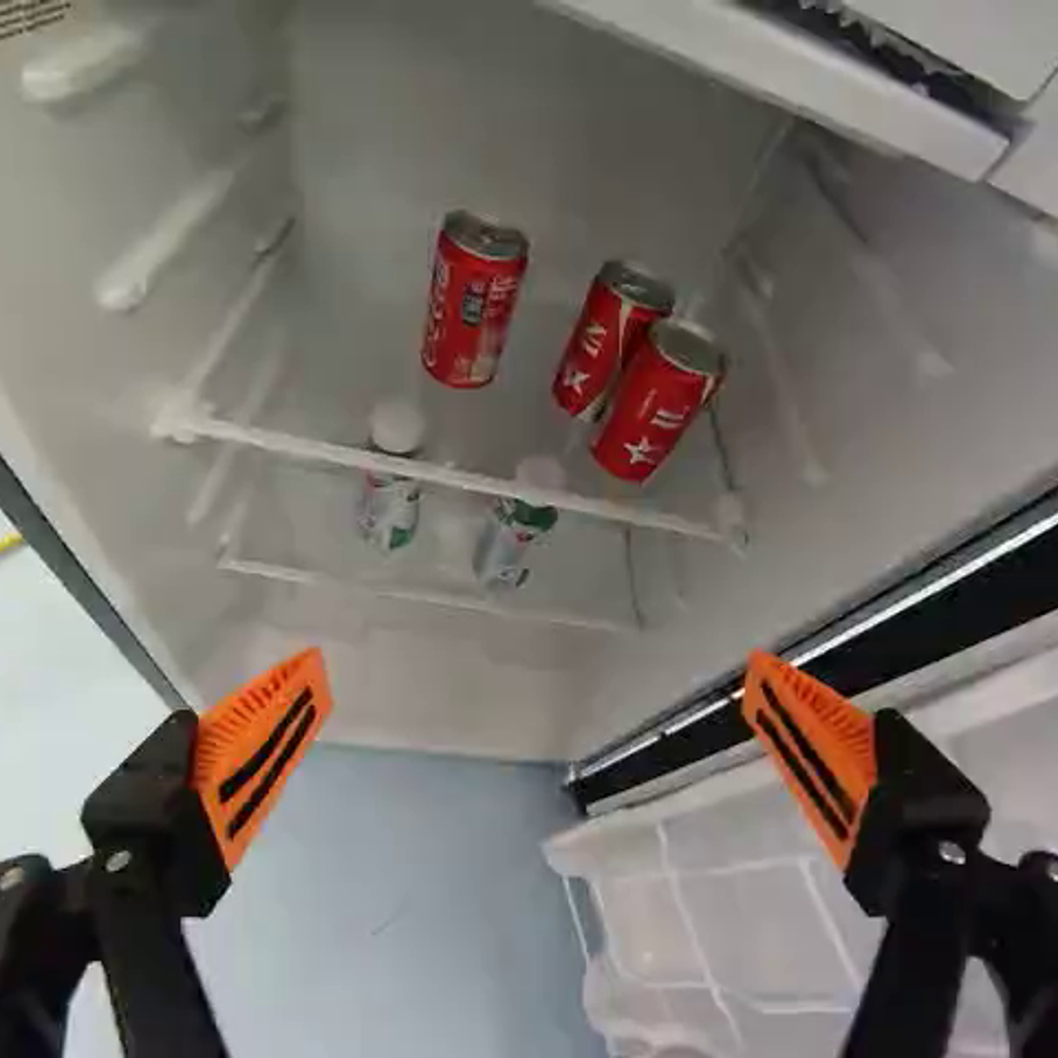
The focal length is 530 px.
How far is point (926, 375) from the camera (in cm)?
26.9
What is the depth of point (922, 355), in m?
0.27
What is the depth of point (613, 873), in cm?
46.1
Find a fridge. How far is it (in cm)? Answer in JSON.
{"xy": [135, 236], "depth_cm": 24.9}
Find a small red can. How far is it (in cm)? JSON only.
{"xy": [675, 373], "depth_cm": 31.6}
